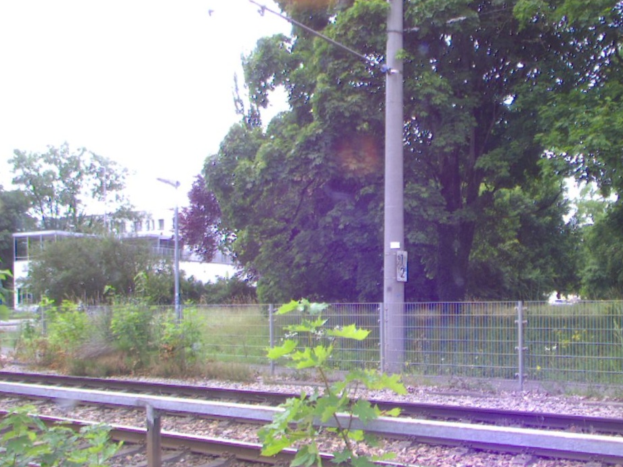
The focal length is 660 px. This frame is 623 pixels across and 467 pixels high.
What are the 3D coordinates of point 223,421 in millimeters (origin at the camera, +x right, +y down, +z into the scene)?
(-1142, 2364, 8738)

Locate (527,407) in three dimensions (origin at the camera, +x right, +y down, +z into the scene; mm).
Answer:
(2976, 2299, 8722)

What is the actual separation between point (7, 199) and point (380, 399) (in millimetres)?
68246

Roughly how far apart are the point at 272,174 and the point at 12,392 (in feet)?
41.1

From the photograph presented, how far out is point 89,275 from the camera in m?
26.2

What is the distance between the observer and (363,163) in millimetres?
15287

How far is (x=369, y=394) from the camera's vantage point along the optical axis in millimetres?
10581

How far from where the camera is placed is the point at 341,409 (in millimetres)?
9213

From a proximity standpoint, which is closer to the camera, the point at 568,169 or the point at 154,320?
the point at 568,169

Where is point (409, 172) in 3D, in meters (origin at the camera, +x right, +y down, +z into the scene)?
(2.40, -1.42, 16.23)

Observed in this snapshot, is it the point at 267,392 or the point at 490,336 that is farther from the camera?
the point at 490,336

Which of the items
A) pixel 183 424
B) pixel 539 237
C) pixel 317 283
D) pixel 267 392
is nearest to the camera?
pixel 183 424

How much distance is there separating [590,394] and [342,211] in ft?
25.7

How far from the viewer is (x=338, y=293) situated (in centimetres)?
3324

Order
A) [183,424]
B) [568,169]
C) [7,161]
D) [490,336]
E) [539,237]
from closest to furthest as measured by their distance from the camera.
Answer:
[183,424] → [568,169] → [490,336] → [539,237] → [7,161]

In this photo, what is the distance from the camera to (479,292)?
1387 inches

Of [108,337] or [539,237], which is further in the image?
[539,237]

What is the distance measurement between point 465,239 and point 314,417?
1305cm

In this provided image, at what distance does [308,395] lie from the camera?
10779mm

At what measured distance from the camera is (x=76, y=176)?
264ft

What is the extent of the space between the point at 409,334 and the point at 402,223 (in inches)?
128

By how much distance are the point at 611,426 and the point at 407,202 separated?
27.2 ft

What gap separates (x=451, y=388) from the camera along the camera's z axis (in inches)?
409
